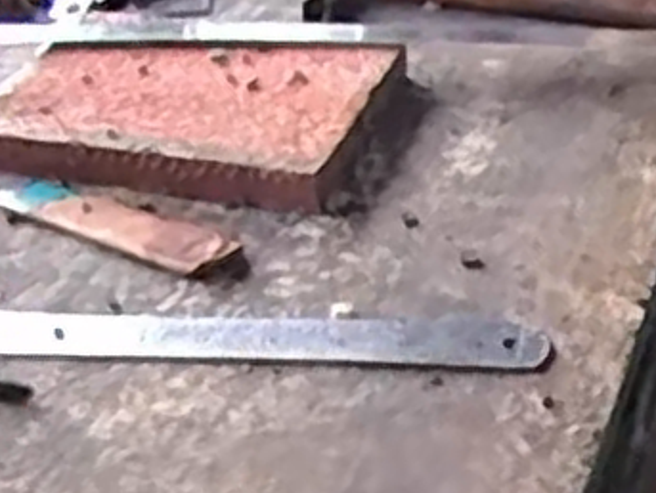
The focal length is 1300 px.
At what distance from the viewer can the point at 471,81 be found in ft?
2.199

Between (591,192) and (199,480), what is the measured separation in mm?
231

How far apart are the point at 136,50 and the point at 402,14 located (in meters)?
0.154

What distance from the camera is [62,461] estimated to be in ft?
1.450

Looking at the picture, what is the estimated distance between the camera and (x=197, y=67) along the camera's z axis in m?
0.648

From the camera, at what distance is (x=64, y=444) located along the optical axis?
451 mm

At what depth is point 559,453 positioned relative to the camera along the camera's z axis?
433 mm

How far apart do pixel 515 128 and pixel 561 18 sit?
0.384 feet

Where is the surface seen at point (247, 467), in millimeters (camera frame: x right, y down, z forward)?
(-27, 75, 437)

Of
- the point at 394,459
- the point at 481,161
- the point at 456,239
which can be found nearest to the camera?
the point at 394,459

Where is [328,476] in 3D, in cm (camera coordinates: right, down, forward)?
(0.0, 7.6, 42.7)

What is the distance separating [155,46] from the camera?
2.214 feet

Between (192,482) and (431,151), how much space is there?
0.767 ft

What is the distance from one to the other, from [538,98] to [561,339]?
0.644 feet

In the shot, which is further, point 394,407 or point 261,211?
point 261,211

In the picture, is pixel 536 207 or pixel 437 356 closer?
pixel 437 356

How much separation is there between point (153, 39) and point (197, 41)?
0.081 ft

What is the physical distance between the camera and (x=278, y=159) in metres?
0.567

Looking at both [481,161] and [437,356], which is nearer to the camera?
[437,356]

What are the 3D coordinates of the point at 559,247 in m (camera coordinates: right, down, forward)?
(0.093, 0.001, 0.534)

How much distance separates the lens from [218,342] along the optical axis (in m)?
0.490

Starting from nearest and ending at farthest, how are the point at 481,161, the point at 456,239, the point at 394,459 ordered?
the point at 394,459, the point at 456,239, the point at 481,161

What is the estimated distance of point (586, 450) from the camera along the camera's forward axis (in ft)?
1.429
